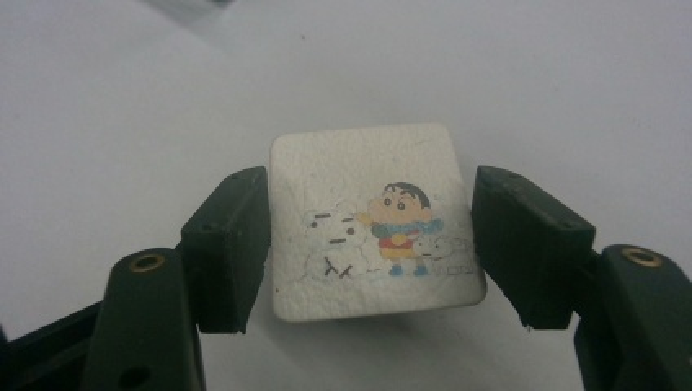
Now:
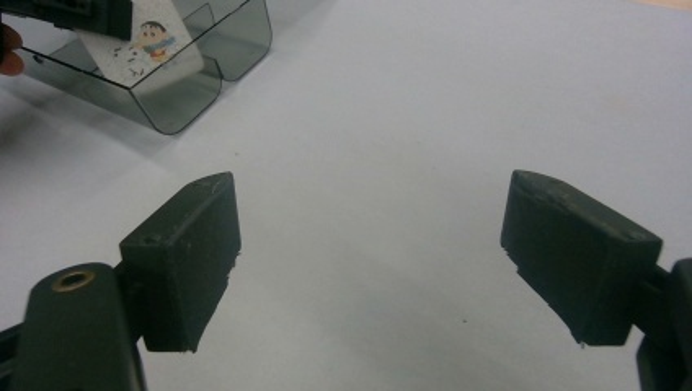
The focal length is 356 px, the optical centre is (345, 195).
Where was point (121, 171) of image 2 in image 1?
[148, 38]
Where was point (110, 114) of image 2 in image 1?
out of view
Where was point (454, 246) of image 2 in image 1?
[587, 186]
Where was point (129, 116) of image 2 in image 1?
out of view
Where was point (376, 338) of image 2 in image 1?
hidden
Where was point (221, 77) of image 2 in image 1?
out of view
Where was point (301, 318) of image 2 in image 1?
hidden
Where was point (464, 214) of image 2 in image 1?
[596, 149]
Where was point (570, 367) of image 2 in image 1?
out of view
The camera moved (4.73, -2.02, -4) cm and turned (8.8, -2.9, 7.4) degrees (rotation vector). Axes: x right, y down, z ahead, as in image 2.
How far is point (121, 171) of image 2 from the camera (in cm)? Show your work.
In image 1: (148, 38)
Lens distortion: small
Corrected for the turn = (148, 38) rotated by (-8.8, 2.9, -7.4) degrees = (166, 126)
Parallax in x = 166 - 121 = 45 px
Pixels from centre = 166 - 345 = -179 px
Depth = (focal length * move right - pixels from centre * move ahead) / parallax = (356 * 4.73 - (-179) * (-4)) / 45 = (1683.88 - 716) / 45 = 967.88 / 45 = 21.5 cm
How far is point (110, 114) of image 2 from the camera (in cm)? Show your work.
In image 1: out of view, so can't triangulate
Depth ≈ 24.9 cm
